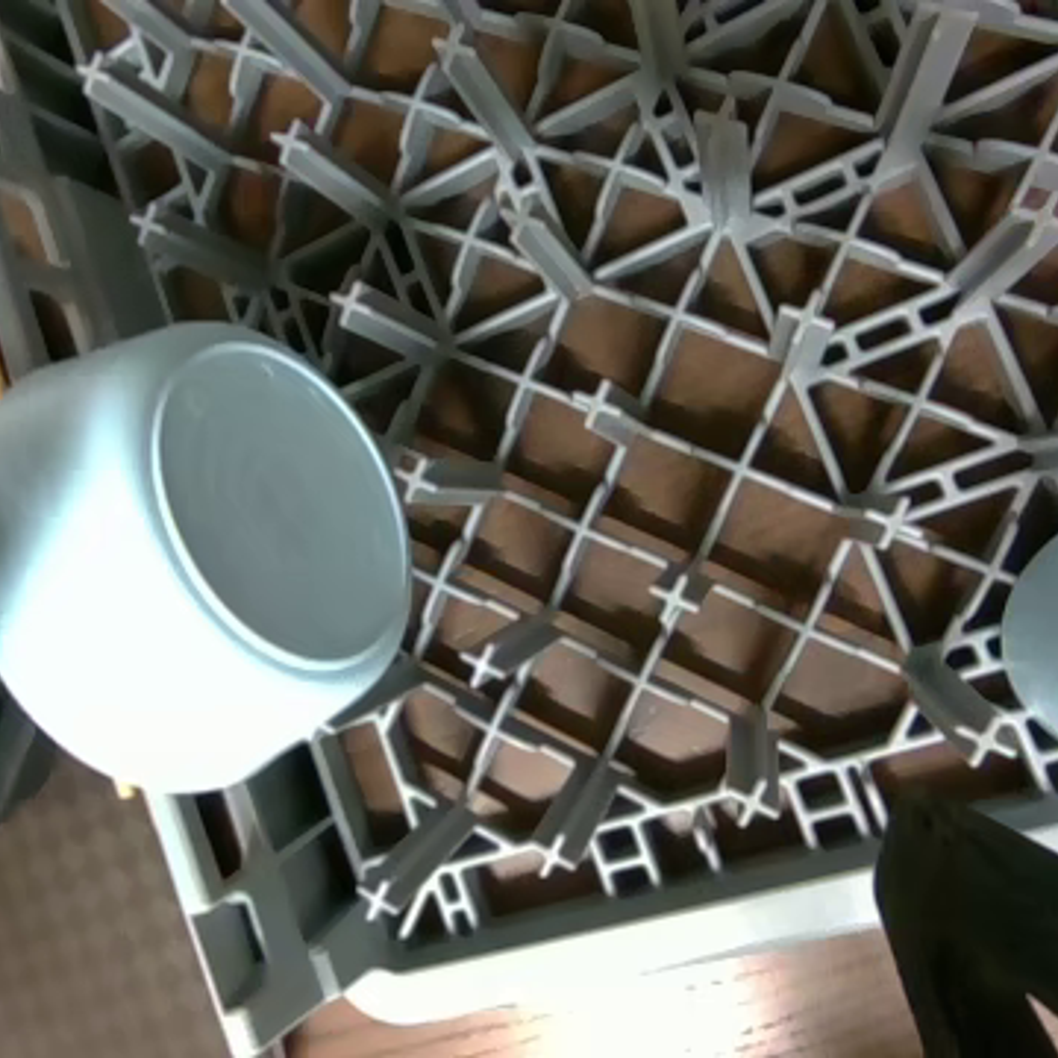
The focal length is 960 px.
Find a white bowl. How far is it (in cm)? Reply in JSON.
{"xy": [177, 518], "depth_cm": 19.3}
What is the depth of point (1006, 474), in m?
0.277
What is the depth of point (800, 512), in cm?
30.6
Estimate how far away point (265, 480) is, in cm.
21.8
